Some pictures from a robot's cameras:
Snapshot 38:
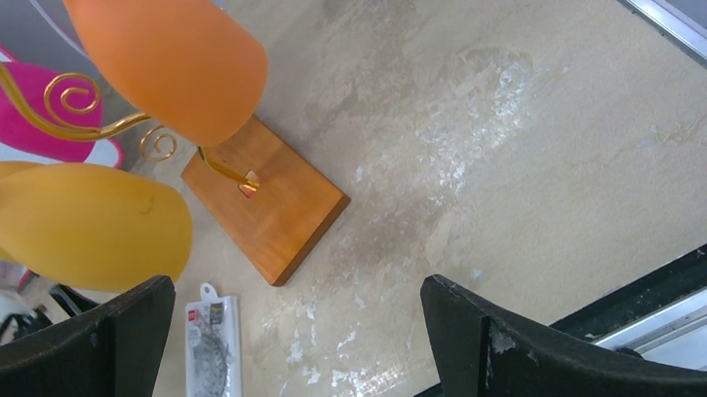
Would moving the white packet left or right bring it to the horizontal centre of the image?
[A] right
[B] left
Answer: A
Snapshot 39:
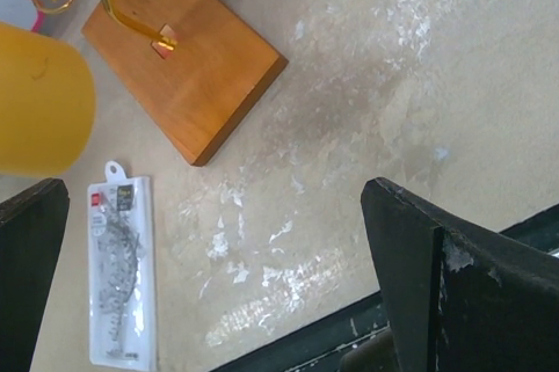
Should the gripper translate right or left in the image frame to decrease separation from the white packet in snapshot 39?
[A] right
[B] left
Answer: B
